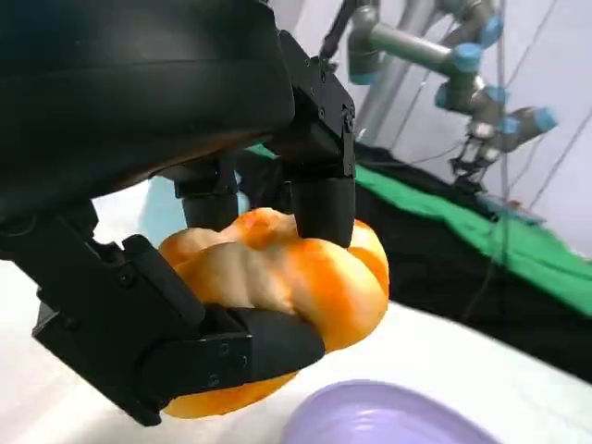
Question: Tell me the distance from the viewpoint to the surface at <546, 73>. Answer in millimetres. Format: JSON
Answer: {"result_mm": 1618}

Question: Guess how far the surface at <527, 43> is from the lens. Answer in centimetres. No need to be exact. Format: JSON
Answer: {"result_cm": 163}

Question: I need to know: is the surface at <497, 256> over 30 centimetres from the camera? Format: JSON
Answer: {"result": true}

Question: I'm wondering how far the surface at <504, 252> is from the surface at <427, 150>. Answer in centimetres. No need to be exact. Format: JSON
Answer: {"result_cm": 134}

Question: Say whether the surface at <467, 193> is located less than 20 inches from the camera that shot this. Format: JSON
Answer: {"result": false}

